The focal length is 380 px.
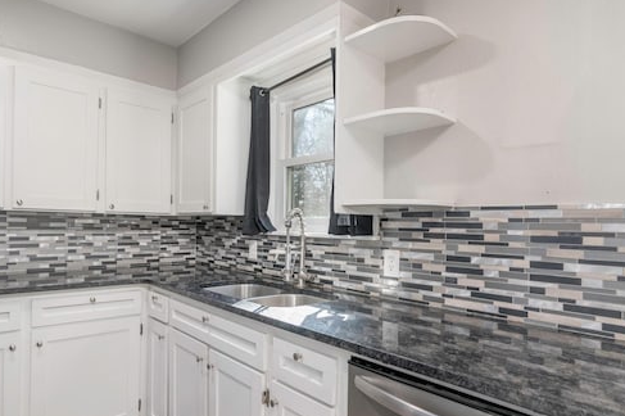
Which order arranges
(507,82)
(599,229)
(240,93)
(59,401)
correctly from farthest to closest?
(240,93) → (59,401) → (507,82) → (599,229)

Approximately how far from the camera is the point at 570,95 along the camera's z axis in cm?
128

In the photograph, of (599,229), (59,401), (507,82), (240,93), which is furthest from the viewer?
(240,93)

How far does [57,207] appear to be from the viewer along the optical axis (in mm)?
2287

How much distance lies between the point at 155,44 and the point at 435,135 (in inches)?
86.4

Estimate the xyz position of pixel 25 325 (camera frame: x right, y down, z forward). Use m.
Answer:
(-1.45, 0.60, 1.93)

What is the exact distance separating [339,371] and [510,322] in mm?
643

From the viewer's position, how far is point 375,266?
1.79 metres

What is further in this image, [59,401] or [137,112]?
[137,112]

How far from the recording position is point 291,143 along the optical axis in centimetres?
254

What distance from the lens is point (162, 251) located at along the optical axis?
295cm

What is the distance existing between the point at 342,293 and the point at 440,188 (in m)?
0.68

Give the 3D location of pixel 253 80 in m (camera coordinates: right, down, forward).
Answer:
(-0.38, -0.81, 2.51)

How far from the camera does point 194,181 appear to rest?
259 cm

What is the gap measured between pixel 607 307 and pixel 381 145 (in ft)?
3.45

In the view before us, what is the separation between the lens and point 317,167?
92.4 inches

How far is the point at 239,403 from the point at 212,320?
1.22 feet

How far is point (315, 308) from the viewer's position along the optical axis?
1521 mm

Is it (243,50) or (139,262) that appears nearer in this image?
(243,50)

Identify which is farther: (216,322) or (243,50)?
(243,50)

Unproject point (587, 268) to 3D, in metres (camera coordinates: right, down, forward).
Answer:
(0.87, 0.19, 1.20)

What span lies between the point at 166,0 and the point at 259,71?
0.69m

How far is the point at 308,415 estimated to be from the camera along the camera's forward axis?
1.23 m
